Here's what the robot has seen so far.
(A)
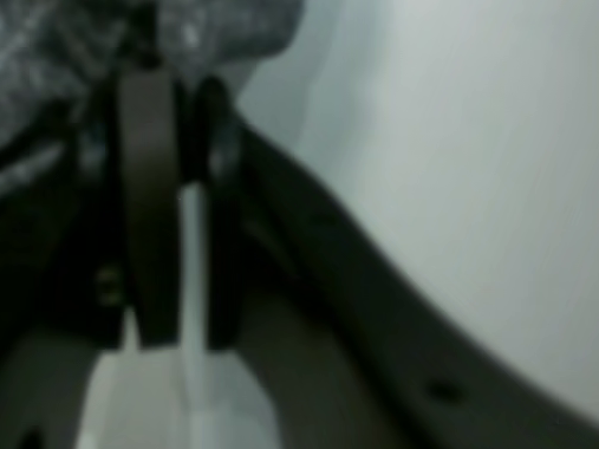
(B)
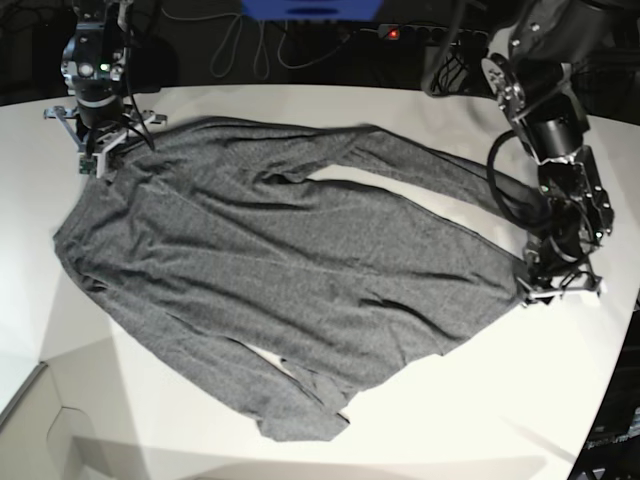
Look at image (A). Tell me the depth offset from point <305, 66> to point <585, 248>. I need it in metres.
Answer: Roughly 0.027 m farther from the camera.
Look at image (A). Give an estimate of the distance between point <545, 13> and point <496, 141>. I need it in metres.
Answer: I'd say 0.034 m.
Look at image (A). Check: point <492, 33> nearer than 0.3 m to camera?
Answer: yes
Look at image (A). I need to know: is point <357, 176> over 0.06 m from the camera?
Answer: yes
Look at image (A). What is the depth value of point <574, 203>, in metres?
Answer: Looks like 0.173 m.
